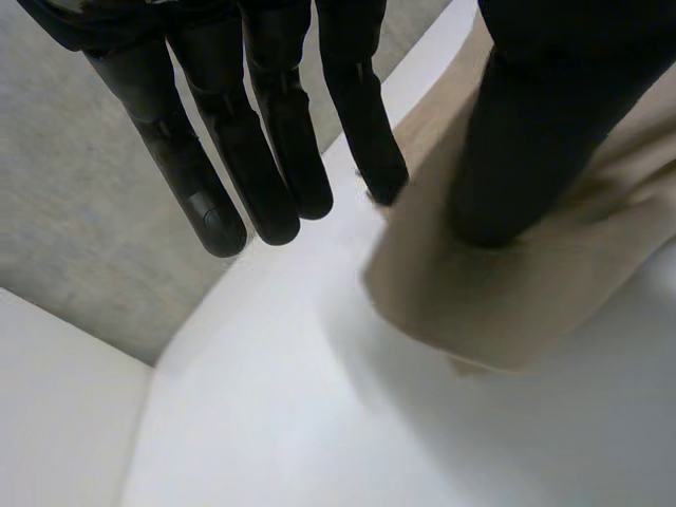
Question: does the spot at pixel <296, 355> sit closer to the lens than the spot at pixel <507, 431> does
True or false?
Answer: False.

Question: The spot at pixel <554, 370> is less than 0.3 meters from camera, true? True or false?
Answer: True.

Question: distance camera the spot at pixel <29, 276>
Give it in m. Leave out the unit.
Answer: 0.514

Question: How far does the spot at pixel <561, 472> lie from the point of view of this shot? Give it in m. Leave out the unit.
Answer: 0.110

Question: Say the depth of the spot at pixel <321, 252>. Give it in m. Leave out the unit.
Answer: 0.348

